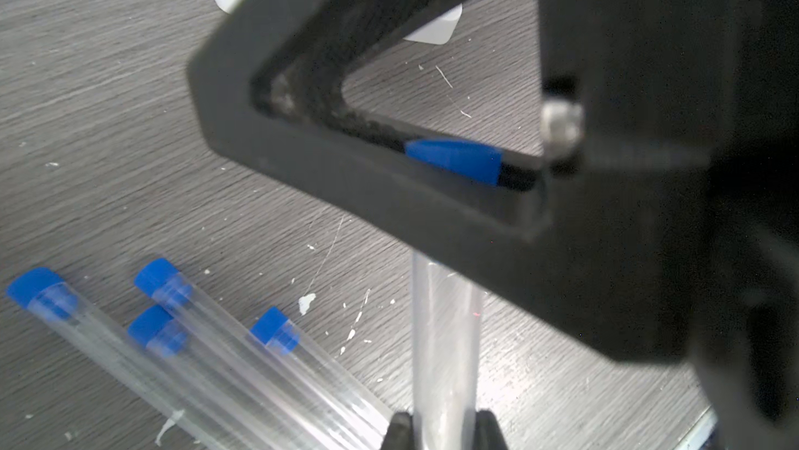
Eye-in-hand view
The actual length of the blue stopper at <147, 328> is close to two centimetres.
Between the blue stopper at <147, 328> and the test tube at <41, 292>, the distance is four centimetres.
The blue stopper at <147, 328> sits seventeen centimetres from the camera.
